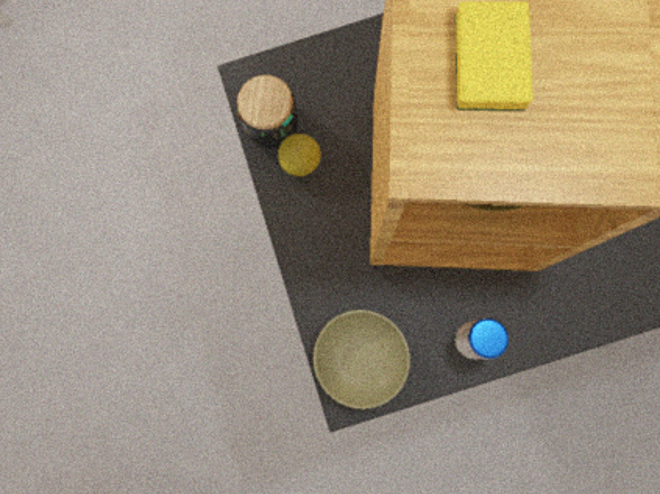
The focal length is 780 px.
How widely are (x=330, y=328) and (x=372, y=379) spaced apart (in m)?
0.098

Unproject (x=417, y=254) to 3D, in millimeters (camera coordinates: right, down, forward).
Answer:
(131, 11, 1195)

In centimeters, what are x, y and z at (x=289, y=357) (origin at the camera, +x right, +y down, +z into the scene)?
(-10.8, 28.9, 208.8)

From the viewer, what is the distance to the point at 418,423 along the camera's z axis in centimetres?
206.1

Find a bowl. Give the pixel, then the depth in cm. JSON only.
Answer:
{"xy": [361, 359], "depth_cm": 118.7}

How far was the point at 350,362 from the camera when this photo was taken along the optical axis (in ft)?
3.892

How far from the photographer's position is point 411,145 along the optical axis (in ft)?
2.324

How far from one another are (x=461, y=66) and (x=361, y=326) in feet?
1.888

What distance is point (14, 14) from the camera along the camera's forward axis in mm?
2238

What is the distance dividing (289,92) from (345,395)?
0.450m

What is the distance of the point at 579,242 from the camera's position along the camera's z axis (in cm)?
93.6

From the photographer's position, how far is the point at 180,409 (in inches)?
81.67

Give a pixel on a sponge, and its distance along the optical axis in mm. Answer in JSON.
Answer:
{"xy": [493, 56], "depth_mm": 689}

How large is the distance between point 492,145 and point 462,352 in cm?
52.2

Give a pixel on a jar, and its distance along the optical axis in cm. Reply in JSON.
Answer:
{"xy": [267, 111], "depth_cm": 113.3}

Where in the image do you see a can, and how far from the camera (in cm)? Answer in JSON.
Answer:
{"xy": [482, 338], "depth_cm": 105.9}

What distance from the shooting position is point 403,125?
0.711 metres

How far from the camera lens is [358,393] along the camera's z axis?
1173 millimetres
